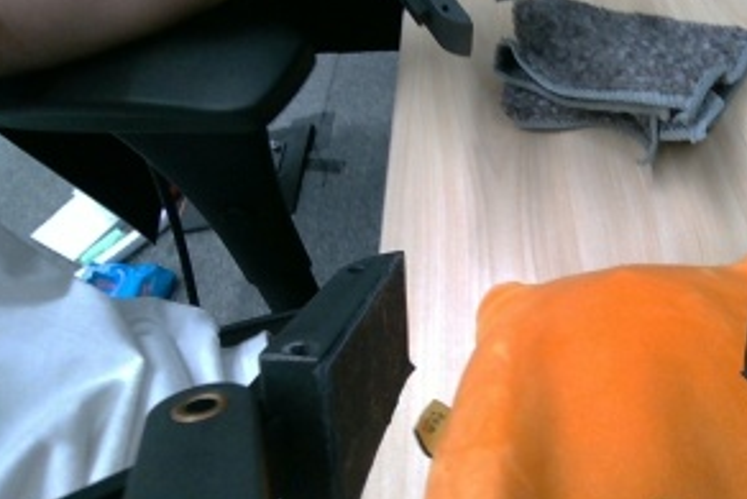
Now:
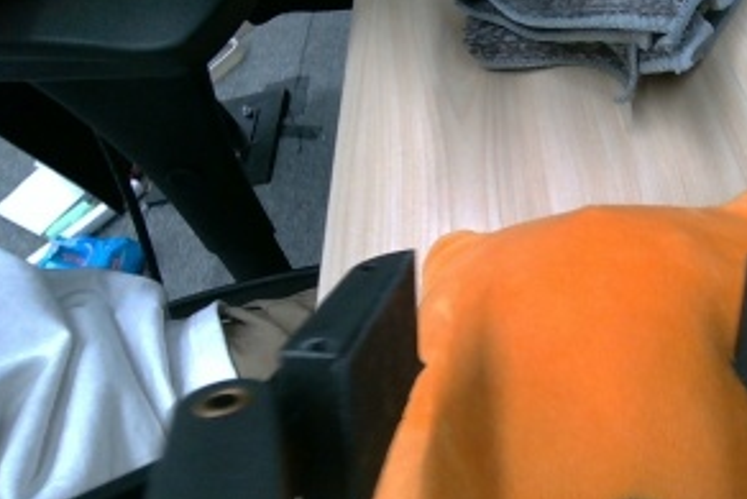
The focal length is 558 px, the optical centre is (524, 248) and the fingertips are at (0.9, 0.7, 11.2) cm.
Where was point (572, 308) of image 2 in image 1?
[610, 355]
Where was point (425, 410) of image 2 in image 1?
[492, 435]
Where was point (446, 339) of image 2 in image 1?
[506, 377]
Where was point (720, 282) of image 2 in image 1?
[729, 334]
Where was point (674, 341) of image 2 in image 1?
[692, 383]
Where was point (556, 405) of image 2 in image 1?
[600, 432]
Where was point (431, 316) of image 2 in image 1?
[490, 356]
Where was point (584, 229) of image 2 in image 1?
[617, 285]
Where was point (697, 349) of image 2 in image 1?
[710, 388]
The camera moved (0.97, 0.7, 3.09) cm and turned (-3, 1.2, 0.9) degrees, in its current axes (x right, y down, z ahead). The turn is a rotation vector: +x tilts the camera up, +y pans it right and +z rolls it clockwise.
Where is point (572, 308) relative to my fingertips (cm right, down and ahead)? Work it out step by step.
Same point in image 1: (610, 355)
Lens distortion: small
Without the rotation = (610, 355) rotated by (3, -1.2, -0.9) degrees = (599, 323)
Shift in x = 599 − 572 = 27 px
Pixels from centre = 599 − 524 = 75 px
Depth = (focal length × move right − pixels from centre × move ahead) ÷ shift = (558 × 0.97 − 75 × 3.09) ÷ 27 = (541.26 − 231.75) ÷ 27 = 309.51 ÷ 27 = 11.5 cm
Right of the camera = (x − centre x) × depth ÷ focal length = (572 − 524) × 11.5 ÷ 558 = 1.0 cm
Down from the camera = (y − centre y) × depth ÷ focal length = (308 − 248) × 11.5 ÷ 558 = 1.2 cm
From the fingertips = (right, down, depth) − fingertips = (1.0, 1.2, 11.5) − (0.9, 0.7, 11.2) = (0.1, 0.5, 0.3) cm
Would the fingertips close on that exact spot? yes
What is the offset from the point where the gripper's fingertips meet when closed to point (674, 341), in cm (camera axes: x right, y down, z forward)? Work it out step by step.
Same point in image 1: (692, 383)
Lens distortion: small
Without the rotation = (692, 383) rotated by (3, -1.2, -0.9) degrees = (679, 349)
Shift in y = 349 − 341 = 8 px, too small to triangulate
Depth by eye ≈ 9.8 cm
Right of the camera = (x − centre x) × depth ÷ focal length = (674 − 524) × 9.8 ÷ 558 = 2.6 cm
Down from the camera = (y − centre y) × depth ÷ focal length = (341 − 248) × 9.8 ÷ 558 = 1.6 cm
From the fingertips = (right, down, depth) − fingertips = (2.6, 1.6, 9.8) − (0.9, 0.7, 11.2) = (1.7, 0.9, -1.4) cm
Would the fingertips close on that exact spot? yes
